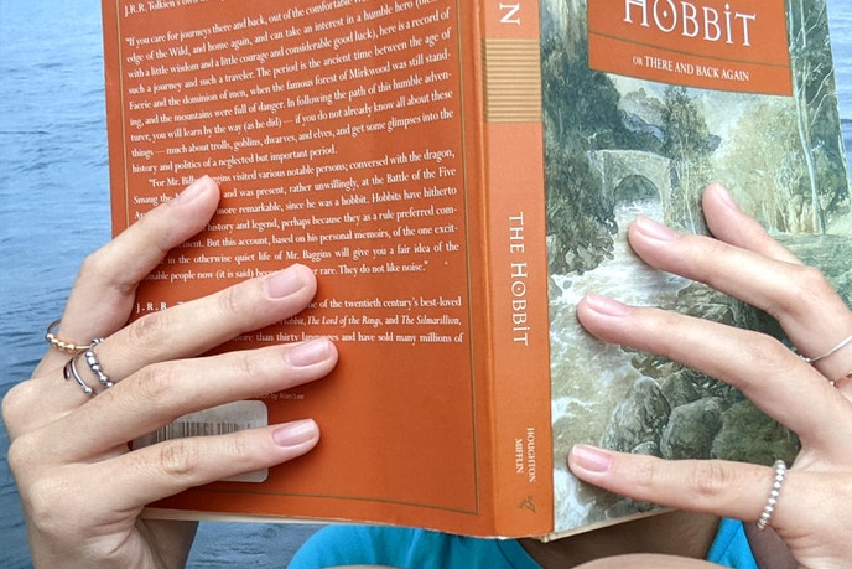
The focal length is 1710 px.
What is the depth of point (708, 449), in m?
0.50
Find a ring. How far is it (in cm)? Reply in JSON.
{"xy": [773, 495], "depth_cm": 46.7}
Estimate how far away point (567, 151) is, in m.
0.47
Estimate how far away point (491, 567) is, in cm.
64.1
